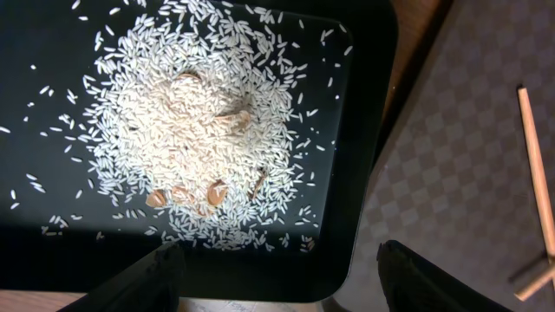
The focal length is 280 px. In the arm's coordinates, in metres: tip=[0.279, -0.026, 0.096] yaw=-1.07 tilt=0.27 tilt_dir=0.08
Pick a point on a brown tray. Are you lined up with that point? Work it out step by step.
Brown tray: pixel (451, 174)
Going straight down, the gripper lands at: (262, 174)
Error right in the image: about 0.140 m
Error up in the image: about -0.004 m
Image right, in the arm's axes = (cos(yaw), sin(yaw)) = (cos(-1.07), sin(-1.07)) = (0.480, -0.877)
Image up, in the arm's axes = (-sin(yaw), cos(yaw)) = (0.877, 0.480)
Move = error right * image right + error up * image up = 0.140 * (0.480, -0.877) + (-0.004) * (0.877, 0.480) = (0.064, -0.125) m
New position = tip + move = (0.279, -0.026) + (0.064, -0.125) = (0.343, -0.151) m
Length of the move = sqrt(0.064^2 + (-0.125)^2) = 0.140 m
Lined up (within 0.02 m)? 0.140 >= 0.02, so no
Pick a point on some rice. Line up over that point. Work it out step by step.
Rice: pixel (195, 147)
Going straight down, the gripper lands at: (262, 174)
Error right in the image: about -0.043 m
Error up in the image: about 0.020 m
Image right, in the arm's axes = (cos(yaw), sin(yaw)) = (cos(-1.07), sin(-1.07)) = (0.480, -0.877)
Image up, in the arm's axes = (-sin(yaw), cos(yaw)) = (0.877, 0.480)
Move = error right * image right + error up * image up = -0.043 * (0.480, -0.877) + 0.020 * (0.877, 0.480) = (-0.003, 0.047) m
New position = tip + move = (0.279, -0.026) + (-0.003, 0.047) = (0.276, 0.021) m
Length of the move = sqrt((-0.003)^2 + 0.047^2) = 0.047 m
Already lined up (within 0.02 m)? 0.047 >= 0.02, so no
